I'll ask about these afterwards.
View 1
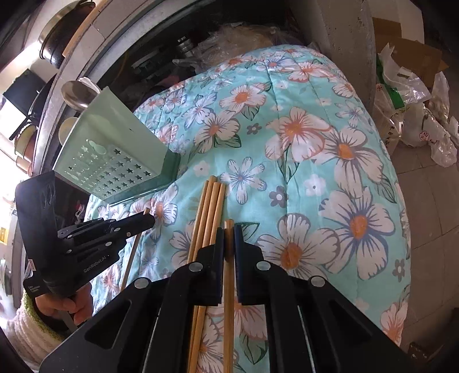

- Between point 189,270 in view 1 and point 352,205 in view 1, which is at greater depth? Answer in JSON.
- {"value": "point 352,205 in view 1"}
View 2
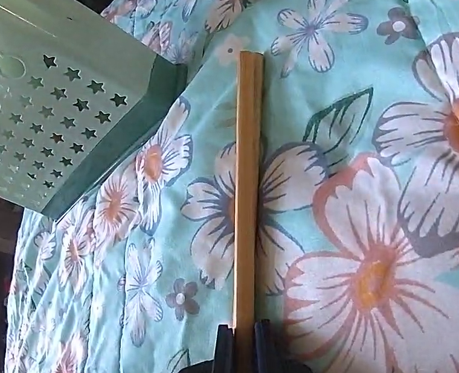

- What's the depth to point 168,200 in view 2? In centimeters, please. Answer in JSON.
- {"value_cm": 17.4}
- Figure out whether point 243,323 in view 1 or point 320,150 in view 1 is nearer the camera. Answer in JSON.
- {"value": "point 243,323 in view 1"}
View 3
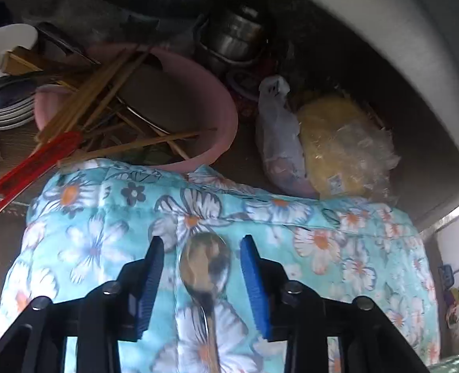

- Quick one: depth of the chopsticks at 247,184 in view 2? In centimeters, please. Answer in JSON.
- {"value_cm": 13.6}
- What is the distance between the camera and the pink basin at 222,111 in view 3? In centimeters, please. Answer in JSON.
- {"value_cm": 35.0}
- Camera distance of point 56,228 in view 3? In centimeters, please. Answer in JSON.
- {"value_cm": 12.8}
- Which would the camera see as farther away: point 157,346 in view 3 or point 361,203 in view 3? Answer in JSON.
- {"value": "point 361,203 in view 3"}
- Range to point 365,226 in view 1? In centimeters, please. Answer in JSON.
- {"value_cm": 9.3}
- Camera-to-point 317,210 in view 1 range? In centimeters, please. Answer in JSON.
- {"value_cm": 11.3}
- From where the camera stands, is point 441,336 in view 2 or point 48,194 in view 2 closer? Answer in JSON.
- {"value": "point 441,336 in view 2"}
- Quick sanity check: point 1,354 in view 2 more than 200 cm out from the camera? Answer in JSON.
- {"value": false}
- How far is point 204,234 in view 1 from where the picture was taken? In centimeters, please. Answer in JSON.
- {"value_cm": 15.4}
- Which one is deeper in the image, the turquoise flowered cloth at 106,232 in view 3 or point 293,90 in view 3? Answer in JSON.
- {"value": "point 293,90 in view 3"}
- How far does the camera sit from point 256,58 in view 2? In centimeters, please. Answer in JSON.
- {"value_cm": 15.6}
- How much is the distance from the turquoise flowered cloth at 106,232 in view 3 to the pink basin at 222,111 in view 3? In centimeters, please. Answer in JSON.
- {"value_cm": 26.3}
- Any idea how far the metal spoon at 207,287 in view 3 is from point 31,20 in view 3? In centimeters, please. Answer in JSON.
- {"value_cm": 50.7}
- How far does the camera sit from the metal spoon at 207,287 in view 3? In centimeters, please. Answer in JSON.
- {"value_cm": 15.1}
